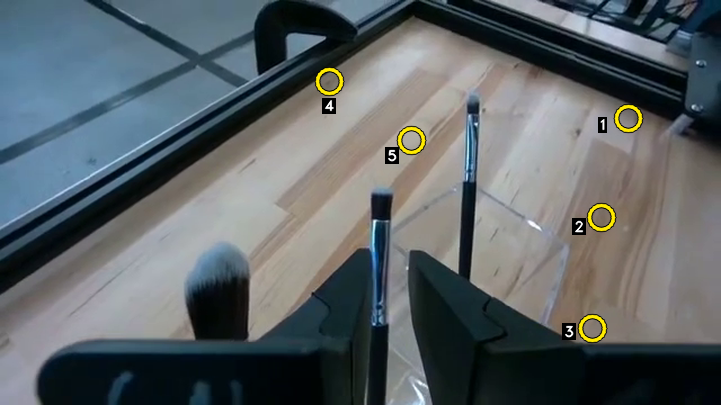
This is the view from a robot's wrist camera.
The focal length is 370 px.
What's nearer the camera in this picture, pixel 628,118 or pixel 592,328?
pixel 592,328

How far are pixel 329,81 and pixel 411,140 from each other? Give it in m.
0.104 meters

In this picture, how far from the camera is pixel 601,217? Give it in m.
0.275 meters

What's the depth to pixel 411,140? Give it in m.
0.305 meters

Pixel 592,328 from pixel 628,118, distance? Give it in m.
0.251 meters

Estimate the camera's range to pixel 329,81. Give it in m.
0.344 meters

